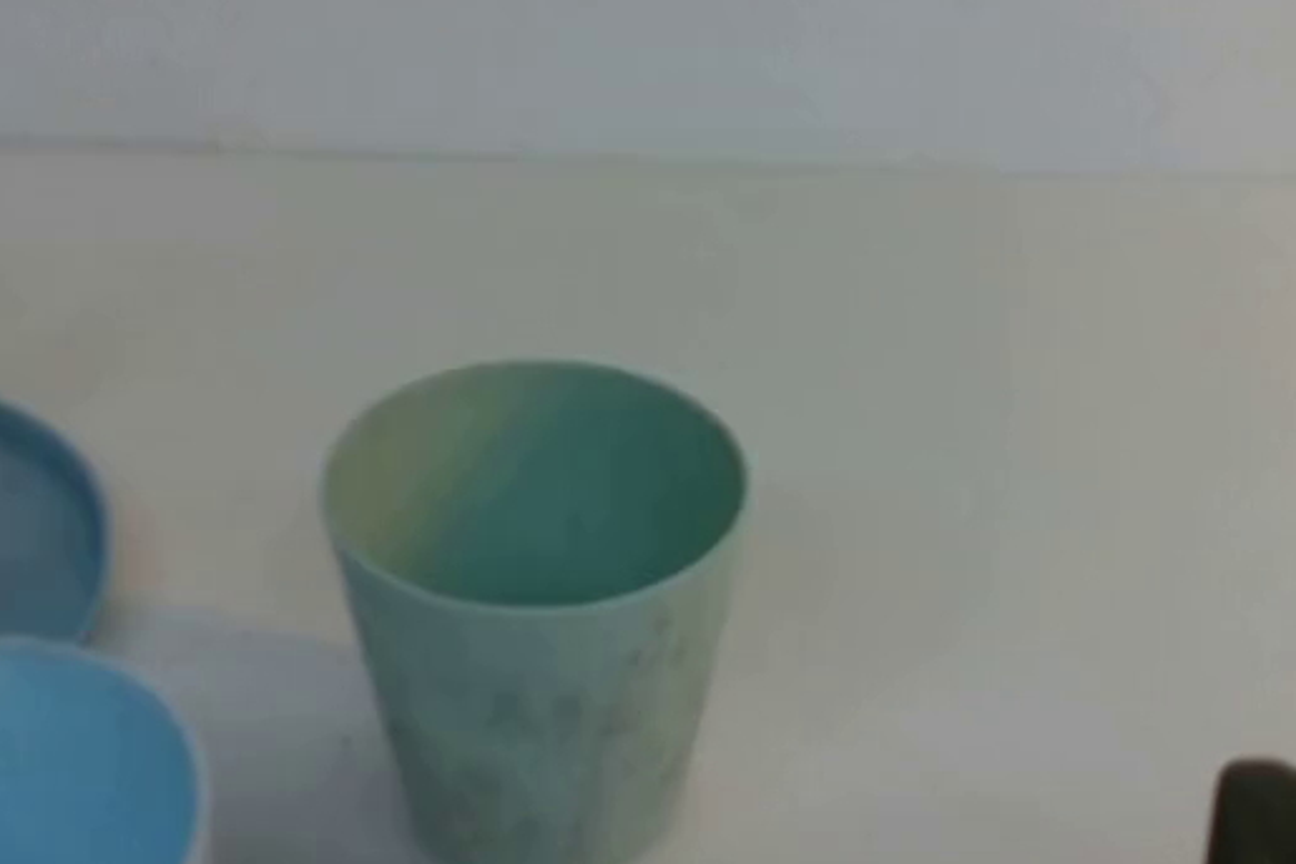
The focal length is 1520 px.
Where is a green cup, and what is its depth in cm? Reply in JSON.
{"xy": [533, 614], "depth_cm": 25.7}
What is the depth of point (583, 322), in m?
0.502
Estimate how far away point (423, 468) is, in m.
0.310
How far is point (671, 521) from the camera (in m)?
0.318
